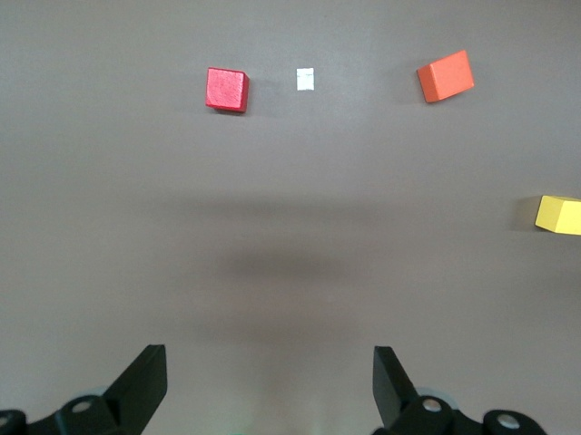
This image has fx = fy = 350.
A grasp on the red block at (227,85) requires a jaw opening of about six centimetres.
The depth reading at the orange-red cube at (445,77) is forty-six centimetres.
